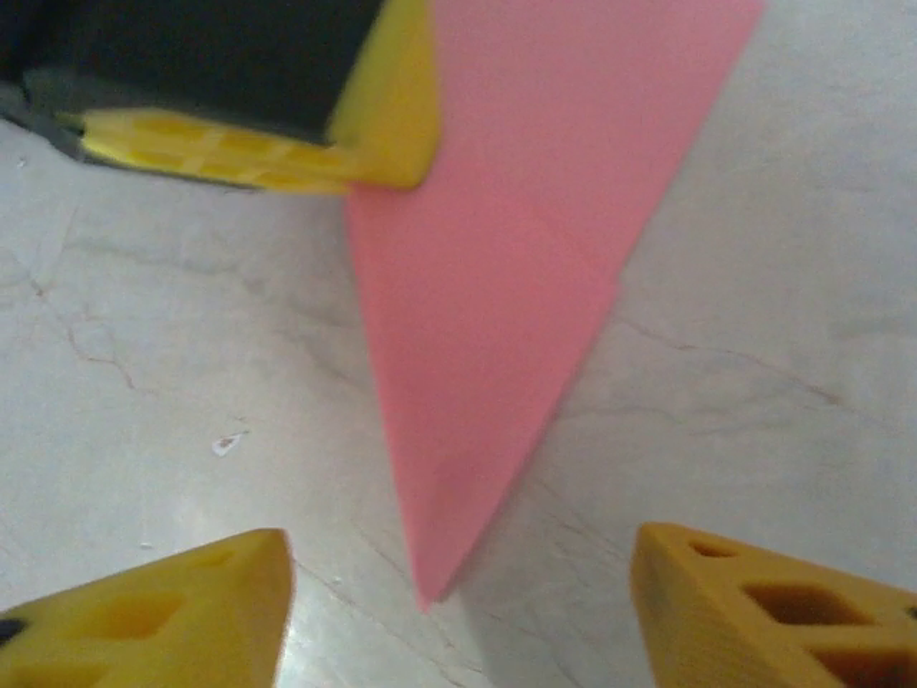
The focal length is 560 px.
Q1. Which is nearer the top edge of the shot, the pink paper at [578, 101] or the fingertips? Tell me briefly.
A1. The pink paper at [578, 101] is nearer the top of the shot than the fingertips.

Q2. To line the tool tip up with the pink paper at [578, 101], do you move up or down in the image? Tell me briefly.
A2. Looks like up.

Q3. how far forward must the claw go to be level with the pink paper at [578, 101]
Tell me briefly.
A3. The pink paper at [578, 101]: 10.9 cm.

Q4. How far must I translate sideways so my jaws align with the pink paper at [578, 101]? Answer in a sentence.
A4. That's 3.4 cm to the right.

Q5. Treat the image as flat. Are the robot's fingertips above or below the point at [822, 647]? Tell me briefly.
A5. In the image, the robot's fingertips are above the point at [822, 647].

